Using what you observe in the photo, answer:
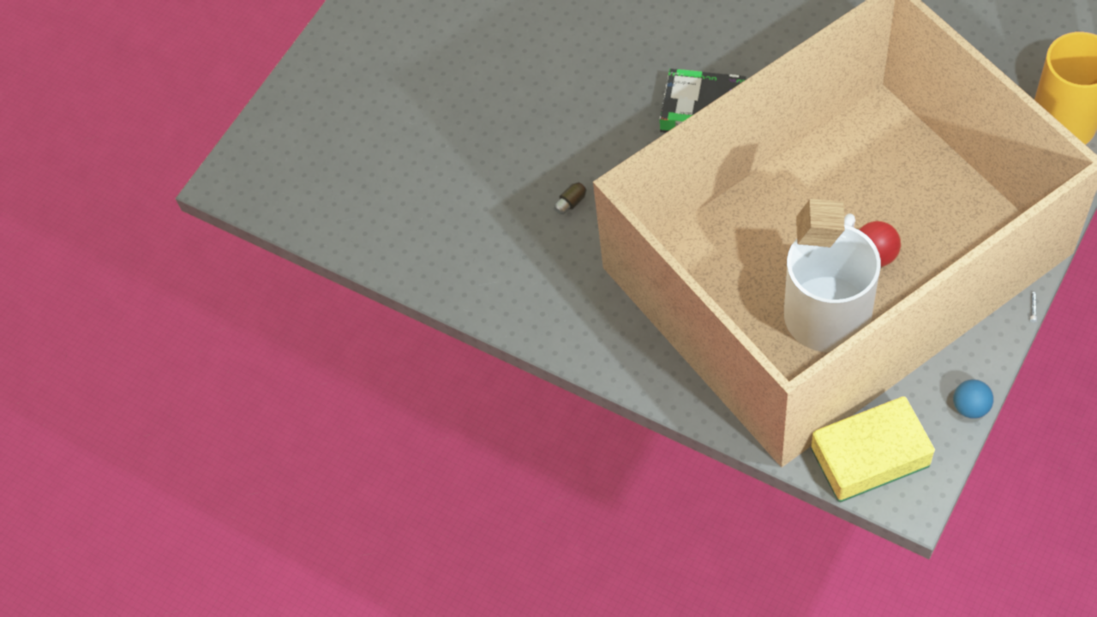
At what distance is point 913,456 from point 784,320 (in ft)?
0.699

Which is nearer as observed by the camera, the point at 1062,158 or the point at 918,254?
the point at 1062,158

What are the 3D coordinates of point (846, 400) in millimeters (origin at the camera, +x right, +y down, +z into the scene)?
(295, 91, 1654)

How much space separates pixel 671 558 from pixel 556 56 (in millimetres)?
960

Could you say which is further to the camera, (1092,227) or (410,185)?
(1092,227)

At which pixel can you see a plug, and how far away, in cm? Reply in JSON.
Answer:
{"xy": [570, 198], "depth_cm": 183.6}

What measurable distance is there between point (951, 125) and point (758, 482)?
96.9 cm

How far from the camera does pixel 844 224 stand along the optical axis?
164.1cm

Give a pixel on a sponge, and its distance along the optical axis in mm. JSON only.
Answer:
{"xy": [872, 449], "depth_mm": 1638}

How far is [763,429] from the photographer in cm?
166.0

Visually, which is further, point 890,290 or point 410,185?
point 410,185

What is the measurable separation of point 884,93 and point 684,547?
0.965 meters

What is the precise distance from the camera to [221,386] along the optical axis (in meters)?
2.822

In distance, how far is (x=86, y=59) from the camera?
10.481ft

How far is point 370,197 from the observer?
74.17 inches

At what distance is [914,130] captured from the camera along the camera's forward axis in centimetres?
186.0

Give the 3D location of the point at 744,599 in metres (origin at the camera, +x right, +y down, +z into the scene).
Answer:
(0.301, 0.447, 2.561)

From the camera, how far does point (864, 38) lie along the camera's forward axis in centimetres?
178.5

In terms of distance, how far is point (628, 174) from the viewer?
5.513 ft
